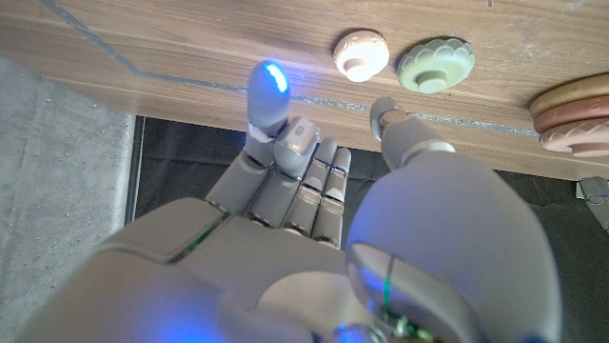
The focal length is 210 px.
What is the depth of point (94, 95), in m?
0.432
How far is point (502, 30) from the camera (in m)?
0.164
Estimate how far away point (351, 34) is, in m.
0.181
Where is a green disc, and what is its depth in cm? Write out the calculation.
Position in the image: (435, 65)
Opposite edges: (426, 42), (444, 90)
Size in pixels = sqrt((444 - 426)^2 + (90 - 42)^2) = 51 px
Actual size ≈ 4.8 cm
Distance = focal length * actual size / size in pixels = 210 * 4.8 / 51 = 19.8 cm
